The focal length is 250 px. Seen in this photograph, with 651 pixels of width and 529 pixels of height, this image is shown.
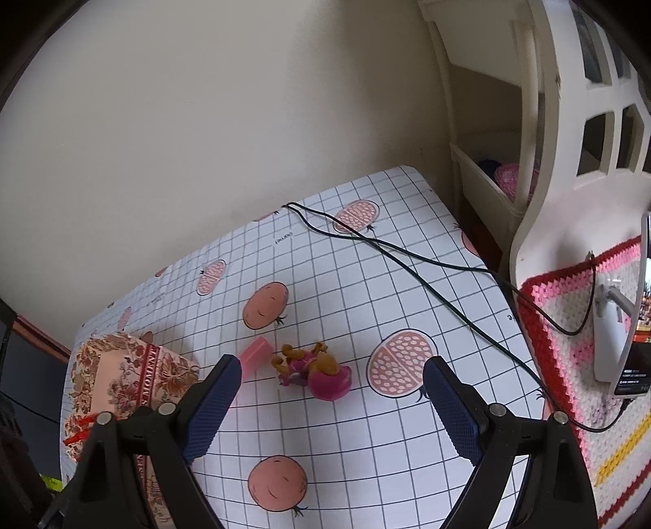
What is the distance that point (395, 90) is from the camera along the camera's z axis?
0.958 ft

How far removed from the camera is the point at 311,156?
1.246ft

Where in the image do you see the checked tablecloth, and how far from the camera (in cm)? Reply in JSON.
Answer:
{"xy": [366, 447], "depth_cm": 18.7}

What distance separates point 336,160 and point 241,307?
285 mm

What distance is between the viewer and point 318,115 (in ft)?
1.060

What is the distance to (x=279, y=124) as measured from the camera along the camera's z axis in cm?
32.7

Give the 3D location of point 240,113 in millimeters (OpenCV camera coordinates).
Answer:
(-138, -269, 300)

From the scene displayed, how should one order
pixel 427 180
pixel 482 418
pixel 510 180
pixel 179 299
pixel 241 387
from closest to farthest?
pixel 482 418 < pixel 241 387 < pixel 510 180 < pixel 179 299 < pixel 427 180

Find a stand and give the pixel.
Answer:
(610,342)

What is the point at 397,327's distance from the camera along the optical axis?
0.787 ft

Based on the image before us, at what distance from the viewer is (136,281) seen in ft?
1.764

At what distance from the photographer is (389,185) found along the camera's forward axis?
36.0cm

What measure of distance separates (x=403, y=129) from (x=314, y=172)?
0.175 m

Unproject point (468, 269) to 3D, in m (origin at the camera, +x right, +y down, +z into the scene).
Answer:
(0.150, -0.019, 0.240)

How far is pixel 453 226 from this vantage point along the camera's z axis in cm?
27.8

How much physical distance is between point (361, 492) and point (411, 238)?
282 millimetres

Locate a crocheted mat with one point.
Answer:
(569, 346)

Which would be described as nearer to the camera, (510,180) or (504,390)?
(504,390)

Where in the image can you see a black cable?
(407, 253)

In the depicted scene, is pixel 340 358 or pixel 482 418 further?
pixel 340 358

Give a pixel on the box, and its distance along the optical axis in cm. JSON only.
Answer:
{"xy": [130, 370], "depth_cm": 19.4}

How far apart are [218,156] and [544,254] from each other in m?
0.483
